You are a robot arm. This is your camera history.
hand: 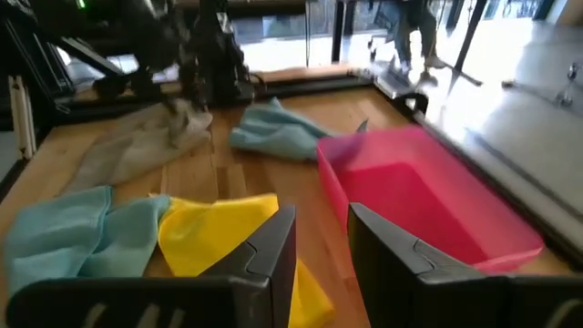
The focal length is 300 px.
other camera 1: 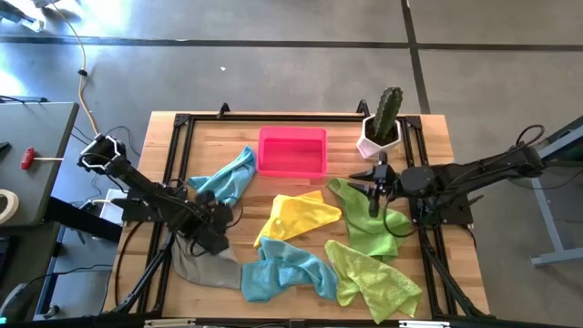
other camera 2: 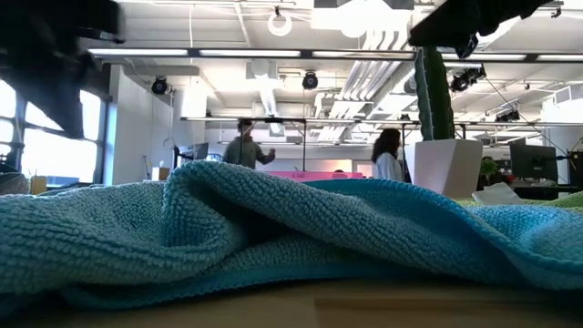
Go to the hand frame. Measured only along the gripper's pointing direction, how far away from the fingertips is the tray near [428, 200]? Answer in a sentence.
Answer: The forward distance from the fingertips along the gripper's axis to the tray near [428, 200] is 30.9 cm.
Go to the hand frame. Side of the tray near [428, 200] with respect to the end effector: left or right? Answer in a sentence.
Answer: To bring the tool in line with the tray near [428, 200], nudge it right.
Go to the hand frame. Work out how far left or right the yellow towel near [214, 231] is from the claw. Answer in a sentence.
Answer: The side-to-side move that centers the gripper on the yellow towel near [214, 231] is 11.0 cm to the left.
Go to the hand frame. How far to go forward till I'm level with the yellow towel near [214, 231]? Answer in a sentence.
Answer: Depth-wise, along the approach, the yellow towel near [214, 231] lies in front of the fingers by 21.6 cm.
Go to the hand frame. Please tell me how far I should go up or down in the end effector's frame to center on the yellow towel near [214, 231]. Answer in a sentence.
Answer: From the hand camera's perspective, the yellow towel near [214, 231] is offset from the gripper centerline by 14.9 cm down.
